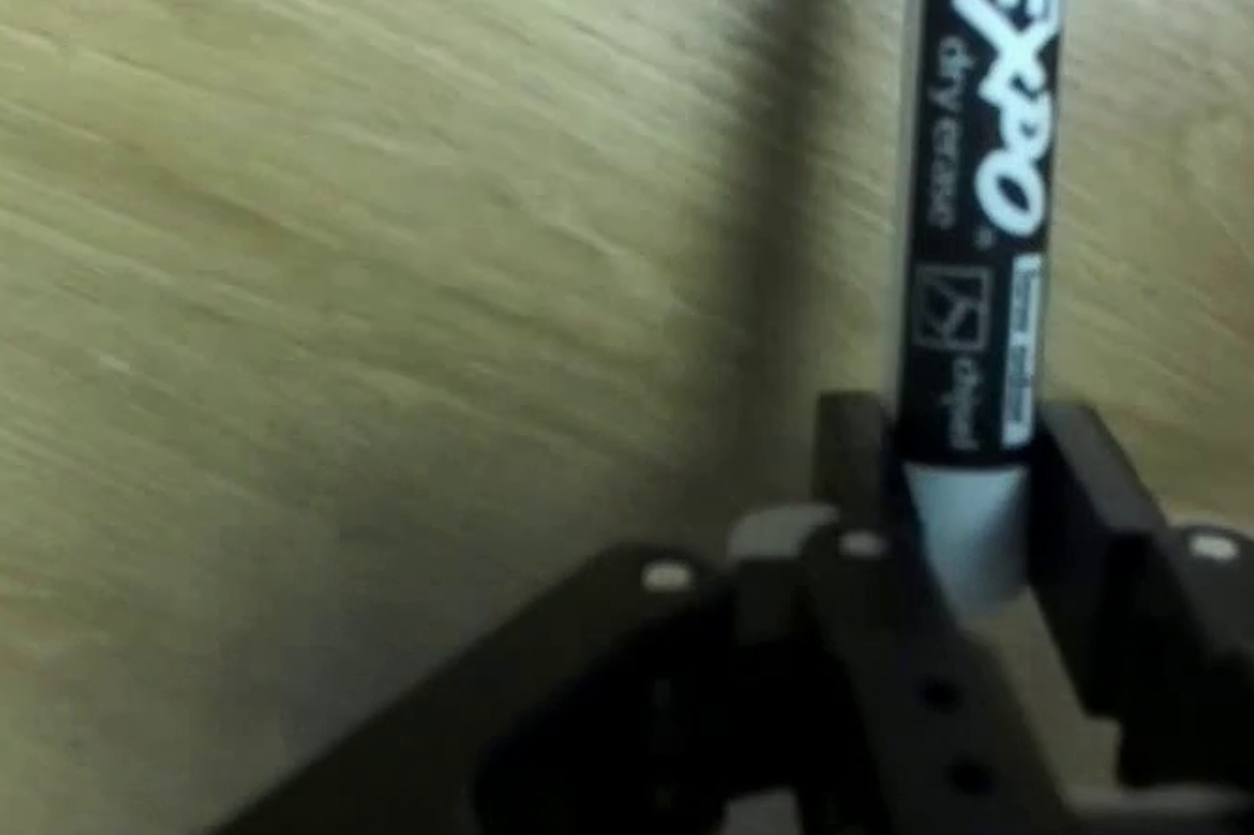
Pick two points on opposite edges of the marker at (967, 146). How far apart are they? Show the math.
True size ≈ 1.6 cm
Opposite edges: (904, 143), (1052, 150)
Size in pixels = √((1052 - 904)² + (150 - 143)²) = 148 px
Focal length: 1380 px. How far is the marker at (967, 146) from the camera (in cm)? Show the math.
Depth = focal length × true size / size in pixels = 1380 × 1.6 / 148 = 14.9 cm
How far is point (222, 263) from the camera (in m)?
0.229
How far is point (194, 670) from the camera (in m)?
0.251
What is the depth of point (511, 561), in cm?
24.4
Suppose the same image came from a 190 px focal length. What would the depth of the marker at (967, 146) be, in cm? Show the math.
Depth = focal length × true size / size in pixels = 190 × 1.6 / 148 = 2.1 cm
